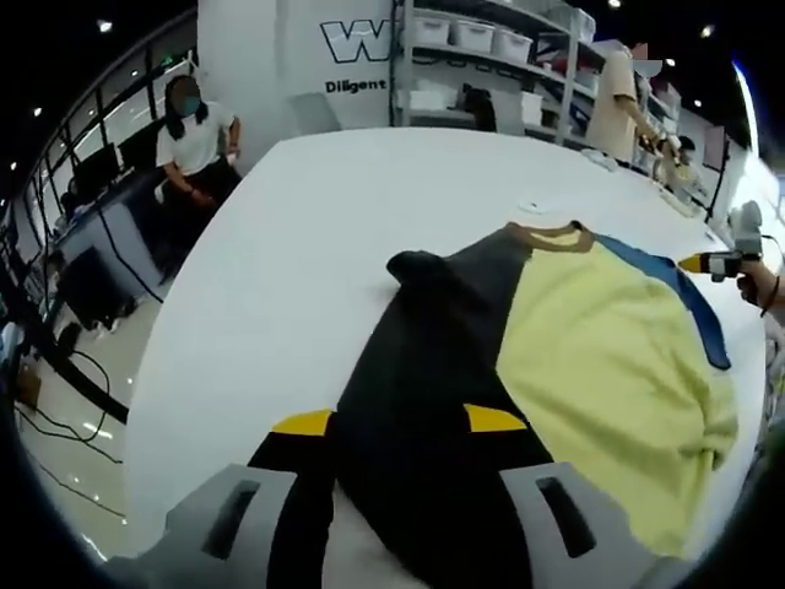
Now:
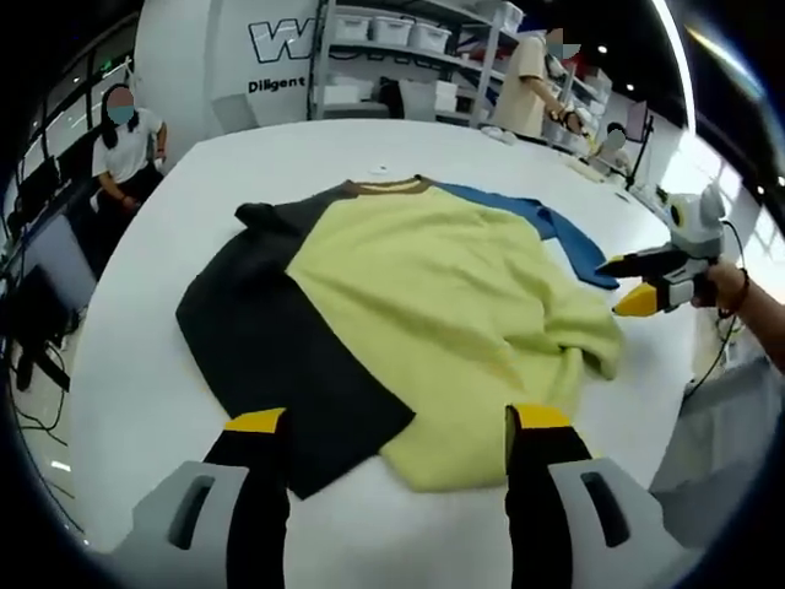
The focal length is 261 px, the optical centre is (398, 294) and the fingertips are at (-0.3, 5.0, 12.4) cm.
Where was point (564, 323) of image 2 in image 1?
[713, 427]
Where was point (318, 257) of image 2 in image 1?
[525, 353]
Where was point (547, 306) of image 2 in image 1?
[705, 409]
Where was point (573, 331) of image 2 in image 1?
[714, 433]
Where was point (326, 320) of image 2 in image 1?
[555, 460]
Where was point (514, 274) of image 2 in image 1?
[679, 369]
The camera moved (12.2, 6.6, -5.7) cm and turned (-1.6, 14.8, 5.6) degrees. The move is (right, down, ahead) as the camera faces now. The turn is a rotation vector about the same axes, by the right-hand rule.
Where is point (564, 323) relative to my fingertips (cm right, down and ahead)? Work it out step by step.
Match in image 1: (713, 427)
Lens distortion: too large to triangulate
Depth ≈ 19.5 cm
Right of the camera ≈ 14.7 cm
Down from the camera ≈ 2.5 cm
From the fingertips = (right, down, depth) - fingertips = (14.7, 2.5, 19.5) - (-0.3, 5.0, 12.4) = (15.0, -2.5, 7.1) cm
If I closed now, would that point be between the fingertips? no
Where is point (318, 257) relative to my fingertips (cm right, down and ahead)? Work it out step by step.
Match in image 1: (525, 353)
Lens distortion: too large to triangulate
Depth ≈ 23.3 cm
Right of the camera ≈ -7.4 cm
Down from the camera ≈ -3.5 cm
From the fingertips = (right, down, depth) - fingertips = (-7.4, -3.5, 23.3) - (-0.3, 5.0, 12.4) = (-7.1, -8.5, 10.9) cm
If I closed now, would that point be between the fingertips? no
